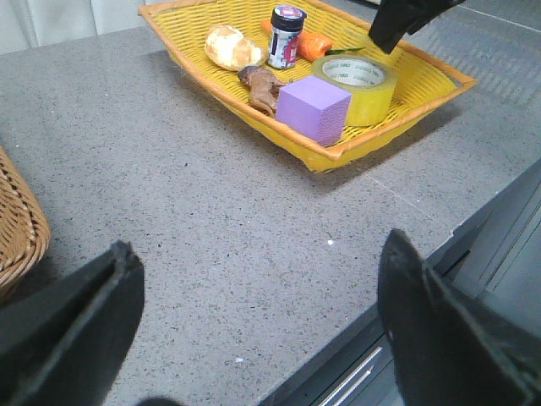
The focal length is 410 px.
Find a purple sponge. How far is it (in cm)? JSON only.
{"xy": [313, 108], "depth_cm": 43.9}
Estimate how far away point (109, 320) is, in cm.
8.6
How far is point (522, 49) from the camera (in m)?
0.786
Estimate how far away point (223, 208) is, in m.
0.412
